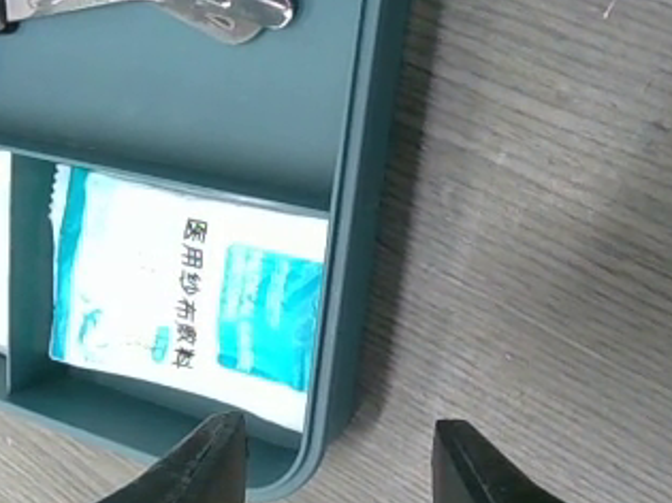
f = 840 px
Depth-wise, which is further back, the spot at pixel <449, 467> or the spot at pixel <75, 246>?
spot at pixel <75, 246>
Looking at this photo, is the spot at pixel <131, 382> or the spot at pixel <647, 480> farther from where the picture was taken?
spot at pixel <131, 382>
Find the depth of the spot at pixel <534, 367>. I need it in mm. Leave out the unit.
204
